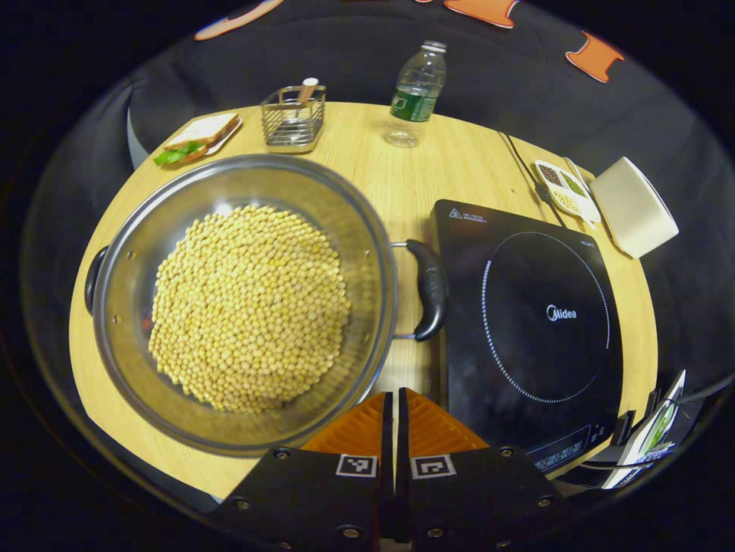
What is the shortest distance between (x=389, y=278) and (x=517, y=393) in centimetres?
13.8

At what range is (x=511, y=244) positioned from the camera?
0.194 meters

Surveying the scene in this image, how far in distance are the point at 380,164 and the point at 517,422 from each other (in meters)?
0.355

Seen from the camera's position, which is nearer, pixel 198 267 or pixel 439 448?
pixel 439 448

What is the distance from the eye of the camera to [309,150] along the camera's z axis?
0.302 metres

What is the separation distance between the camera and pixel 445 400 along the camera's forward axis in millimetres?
140

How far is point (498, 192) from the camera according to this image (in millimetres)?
296

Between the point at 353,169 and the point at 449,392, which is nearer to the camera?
the point at 449,392

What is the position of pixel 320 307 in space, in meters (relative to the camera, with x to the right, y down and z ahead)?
(-0.039, 0.029, 0.197)

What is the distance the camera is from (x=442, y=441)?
7.3 centimetres

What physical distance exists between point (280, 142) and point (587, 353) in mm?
451

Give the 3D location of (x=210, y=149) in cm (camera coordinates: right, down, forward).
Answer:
(-25.8, -22.8, 28.0)

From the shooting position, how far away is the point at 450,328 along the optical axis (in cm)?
15.8

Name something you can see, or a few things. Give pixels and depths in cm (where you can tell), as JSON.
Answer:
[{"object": "wire basket", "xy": [293, 116]}, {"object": "white toaster", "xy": [634, 205]}, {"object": "water bottle", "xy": [418, 92]}, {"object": "steel pot", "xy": [129, 253]}, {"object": "black induction cooktop", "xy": [534, 322], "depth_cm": 16.2}, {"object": "wooden table", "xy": [389, 176], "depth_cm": 29.0}]

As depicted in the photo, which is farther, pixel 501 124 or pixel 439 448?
pixel 501 124

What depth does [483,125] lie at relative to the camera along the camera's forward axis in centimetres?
40.6

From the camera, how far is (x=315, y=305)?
197mm

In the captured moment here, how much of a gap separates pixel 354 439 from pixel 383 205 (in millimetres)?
253
